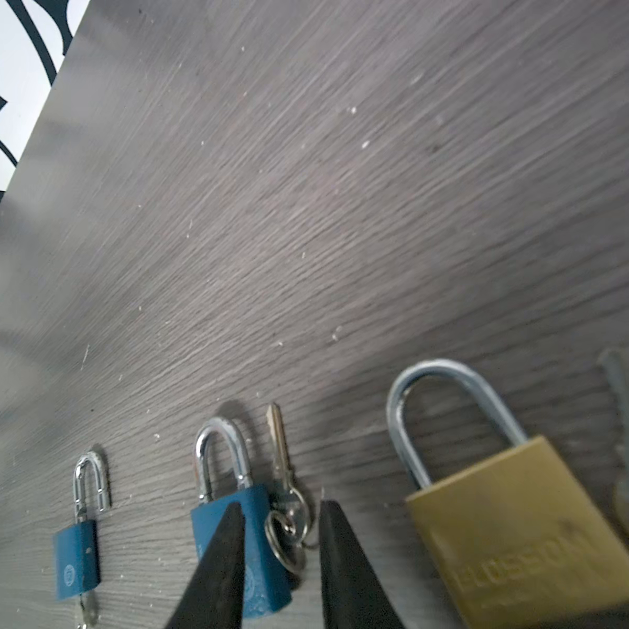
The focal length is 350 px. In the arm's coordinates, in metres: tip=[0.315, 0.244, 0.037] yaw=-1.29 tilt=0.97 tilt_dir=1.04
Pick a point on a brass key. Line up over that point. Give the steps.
Brass key: pixel (279, 452)
Where the gripper would land: (333, 499)
Error right in the picture ~ -0.022 m
Error up in the picture ~ 0.010 m
Picture right, in the arm's axes = (cos(yaw), sin(yaw)) = (cos(-1.29), sin(-1.29)) = (0.277, -0.961)
Picture up, in the arm's axes = (-sin(yaw), cos(yaw)) = (0.961, 0.277)
Move = error right * picture right + error up * picture up = -0.022 * (0.277, -0.961) + 0.010 * (0.961, 0.277) = (0.004, 0.024) m
Goal = tip + move = (0.315, 0.244) + (0.004, 0.024) = (0.319, 0.268) m
Distance to move = sqrt(0.004**2 + 0.024**2) = 0.024 m
Lined up already (within 0.02 m)? 0.024 >= 0.02, so no
